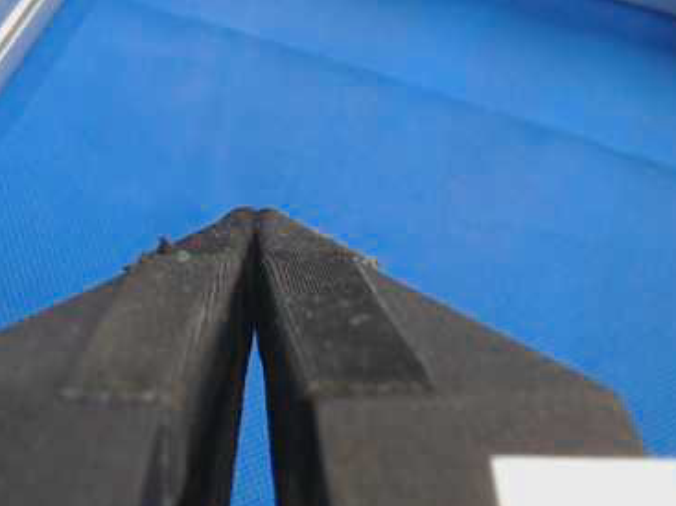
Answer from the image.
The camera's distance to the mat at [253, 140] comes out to 0.287 meters.
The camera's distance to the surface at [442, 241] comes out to 0.276 meters.
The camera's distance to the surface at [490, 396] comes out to 0.079 meters.
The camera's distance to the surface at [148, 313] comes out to 0.099 meters.
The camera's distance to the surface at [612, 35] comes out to 0.322 meters.
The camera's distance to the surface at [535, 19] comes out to 0.324 meters.
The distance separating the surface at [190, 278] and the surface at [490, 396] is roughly 0.042 meters.
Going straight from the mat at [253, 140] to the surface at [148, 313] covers 0.191 meters.
